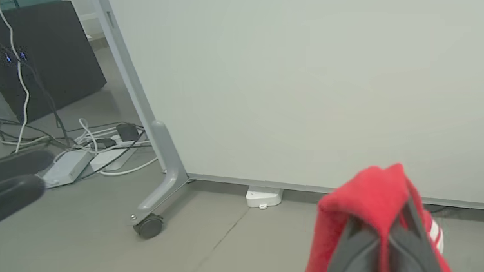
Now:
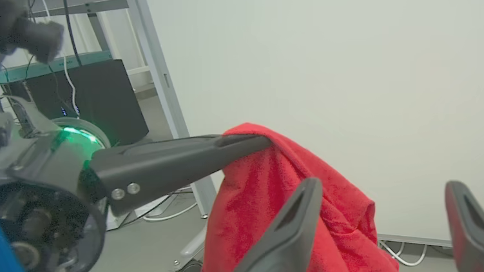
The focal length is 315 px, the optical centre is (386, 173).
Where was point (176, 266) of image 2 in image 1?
[134, 220]
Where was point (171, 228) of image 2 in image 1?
[130, 183]
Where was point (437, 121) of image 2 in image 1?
[406, 71]
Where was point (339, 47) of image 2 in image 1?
out of view
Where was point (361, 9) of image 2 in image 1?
out of view
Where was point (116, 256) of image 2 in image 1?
[71, 212]
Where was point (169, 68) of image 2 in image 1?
[111, 4]
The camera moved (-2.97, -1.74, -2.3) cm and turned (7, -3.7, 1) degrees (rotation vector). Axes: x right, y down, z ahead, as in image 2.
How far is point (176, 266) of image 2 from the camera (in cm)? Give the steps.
In image 1: (134, 220)
Lens distortion: too large to triangulate
Estimated depth ≈ 78.3 cm
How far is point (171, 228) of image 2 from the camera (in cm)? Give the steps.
In image 1: (130, 183)
Lens distortion: too large to triangulate
Estimated depth ≈ 103.4 cm
